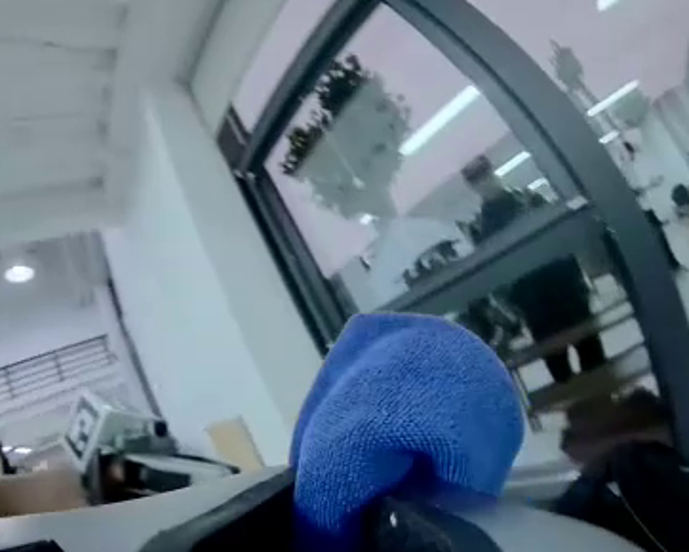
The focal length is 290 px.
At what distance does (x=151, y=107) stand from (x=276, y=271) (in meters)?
0.993

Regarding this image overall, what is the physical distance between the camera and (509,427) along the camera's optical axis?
0.082 meters

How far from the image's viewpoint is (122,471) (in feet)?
0.557

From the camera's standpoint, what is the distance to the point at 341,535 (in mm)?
69

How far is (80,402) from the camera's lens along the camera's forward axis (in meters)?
0.201

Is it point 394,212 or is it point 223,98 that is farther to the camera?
point 223,98

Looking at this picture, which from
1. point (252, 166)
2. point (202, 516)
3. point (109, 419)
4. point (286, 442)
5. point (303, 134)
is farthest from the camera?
point (252, 166)

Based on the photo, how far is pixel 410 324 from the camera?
0.317 feet

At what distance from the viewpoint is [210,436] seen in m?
1.358

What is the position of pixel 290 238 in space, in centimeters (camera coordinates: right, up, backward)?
(-20.3, 14.3, -108.3)

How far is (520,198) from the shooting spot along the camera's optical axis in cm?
61.1

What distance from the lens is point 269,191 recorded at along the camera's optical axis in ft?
3.706

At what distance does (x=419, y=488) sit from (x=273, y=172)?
117.7 centimetres

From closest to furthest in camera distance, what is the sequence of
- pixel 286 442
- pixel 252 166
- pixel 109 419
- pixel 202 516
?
1. pixel 202 516
2. pixel 109 419
3. pixel 286 442
4. pixel 252 166

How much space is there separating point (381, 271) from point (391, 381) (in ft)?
2.653

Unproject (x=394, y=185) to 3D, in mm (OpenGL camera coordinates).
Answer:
(141, 255, -807)

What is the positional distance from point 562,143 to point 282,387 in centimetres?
93.7

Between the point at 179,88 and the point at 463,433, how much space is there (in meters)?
1.802

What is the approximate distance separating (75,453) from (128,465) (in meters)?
0.068

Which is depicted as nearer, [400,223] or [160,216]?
[400,223]

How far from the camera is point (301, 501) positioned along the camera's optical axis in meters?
0.072

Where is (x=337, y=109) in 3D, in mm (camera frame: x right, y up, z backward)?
(-16, 527, -871)

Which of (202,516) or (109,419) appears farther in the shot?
(109,419)
